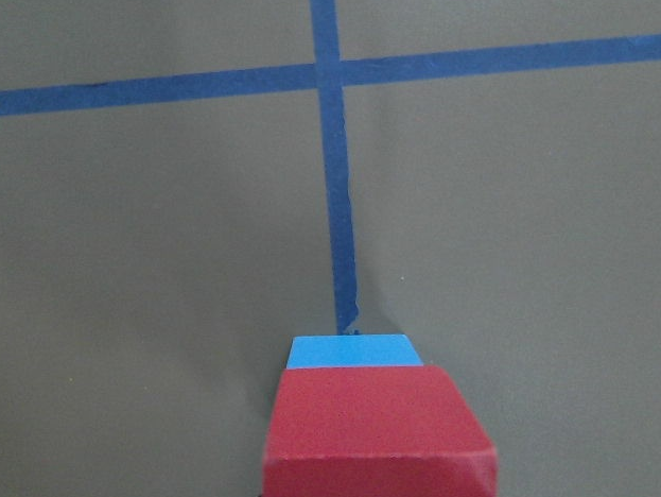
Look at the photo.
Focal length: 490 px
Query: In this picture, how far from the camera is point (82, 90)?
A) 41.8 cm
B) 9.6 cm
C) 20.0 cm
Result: C
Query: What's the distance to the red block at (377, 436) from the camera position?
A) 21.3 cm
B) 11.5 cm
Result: B
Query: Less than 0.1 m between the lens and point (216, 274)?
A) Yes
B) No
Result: B
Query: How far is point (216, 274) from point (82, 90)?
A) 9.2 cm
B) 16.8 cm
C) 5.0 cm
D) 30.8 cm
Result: A
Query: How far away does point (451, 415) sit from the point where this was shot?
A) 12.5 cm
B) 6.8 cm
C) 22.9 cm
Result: A
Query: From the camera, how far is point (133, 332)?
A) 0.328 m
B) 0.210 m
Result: B
